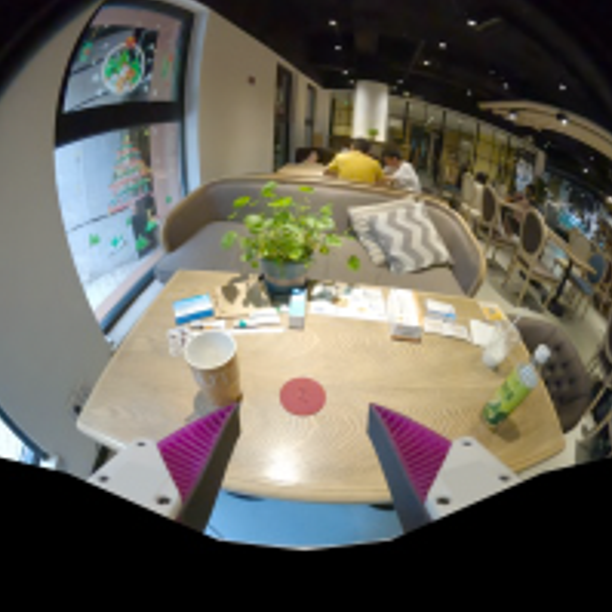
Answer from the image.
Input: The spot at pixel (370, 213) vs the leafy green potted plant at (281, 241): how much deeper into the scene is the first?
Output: Looks like 32.4 inches.
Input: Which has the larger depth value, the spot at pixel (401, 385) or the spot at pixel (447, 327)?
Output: It's the spot at pixel (447, 327).
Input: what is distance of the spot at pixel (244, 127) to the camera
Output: Roughly 86.0 inches from the viewpoint.
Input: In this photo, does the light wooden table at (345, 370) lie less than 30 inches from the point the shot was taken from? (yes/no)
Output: yes
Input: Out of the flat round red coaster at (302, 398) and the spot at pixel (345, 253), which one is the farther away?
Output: The spot at pixel (345, 253) is deeper.
